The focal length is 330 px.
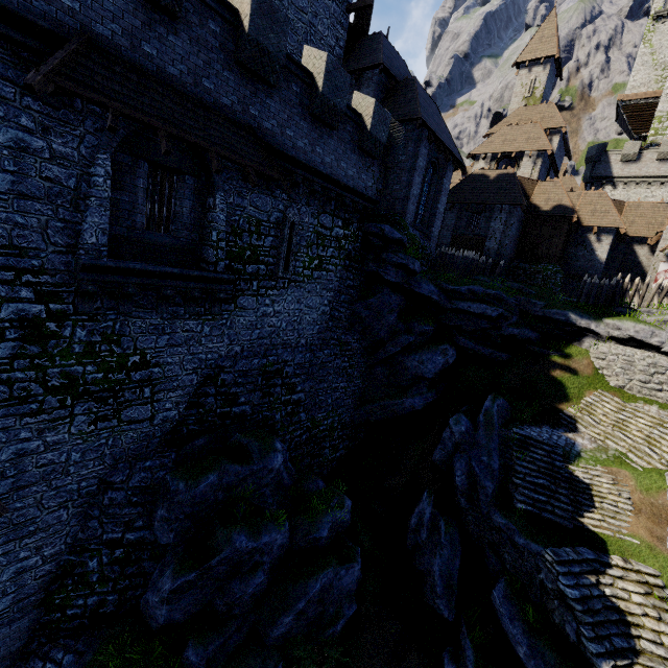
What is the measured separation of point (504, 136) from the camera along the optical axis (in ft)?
103

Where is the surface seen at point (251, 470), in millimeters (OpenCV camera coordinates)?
(-2785, 4572, 11211)

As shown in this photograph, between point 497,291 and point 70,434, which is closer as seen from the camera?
point 70,434

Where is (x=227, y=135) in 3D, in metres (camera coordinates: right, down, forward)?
(-2.99, -5.56, 9.34)

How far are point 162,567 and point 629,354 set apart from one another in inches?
985

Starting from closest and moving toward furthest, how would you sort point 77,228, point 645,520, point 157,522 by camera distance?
point 77,228
point 157,522
point 645,520

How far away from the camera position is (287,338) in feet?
47.4

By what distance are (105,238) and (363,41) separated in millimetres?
21263

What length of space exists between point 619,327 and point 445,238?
45.3ft

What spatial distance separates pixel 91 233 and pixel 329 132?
29.4 feet

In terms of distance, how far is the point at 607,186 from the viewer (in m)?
37.9

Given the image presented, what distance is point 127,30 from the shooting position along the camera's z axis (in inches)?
292

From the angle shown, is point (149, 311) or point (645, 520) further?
point (645, 520)

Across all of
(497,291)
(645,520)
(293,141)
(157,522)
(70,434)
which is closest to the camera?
(70,434)

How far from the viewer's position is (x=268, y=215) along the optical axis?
1203 centimetres

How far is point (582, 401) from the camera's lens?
19172 millimetres

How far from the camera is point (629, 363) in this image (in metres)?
19.4

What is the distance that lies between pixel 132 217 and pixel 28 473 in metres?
7.13

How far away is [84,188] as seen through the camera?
7.88 metres

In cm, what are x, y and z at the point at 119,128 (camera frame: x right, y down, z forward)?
(-516, -493, 803)

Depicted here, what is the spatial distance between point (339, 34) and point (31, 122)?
18.8 m

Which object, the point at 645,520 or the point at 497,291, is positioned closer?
the point at 645,520

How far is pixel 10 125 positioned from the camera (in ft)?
22.1
